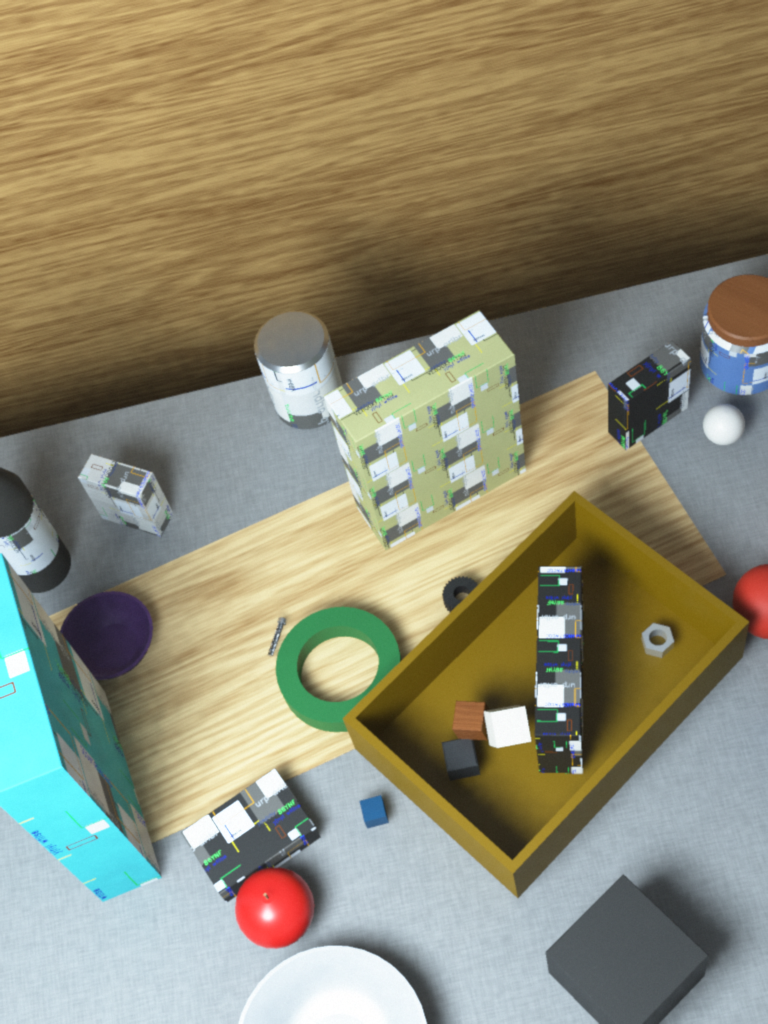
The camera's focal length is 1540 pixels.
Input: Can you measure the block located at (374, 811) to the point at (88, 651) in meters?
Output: 0.33 metres
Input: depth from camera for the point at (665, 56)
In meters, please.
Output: About 1.64 metres from the camera.
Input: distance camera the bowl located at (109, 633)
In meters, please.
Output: Around 1.48 metres.
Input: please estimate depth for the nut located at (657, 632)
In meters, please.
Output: 1.40 metres or so.
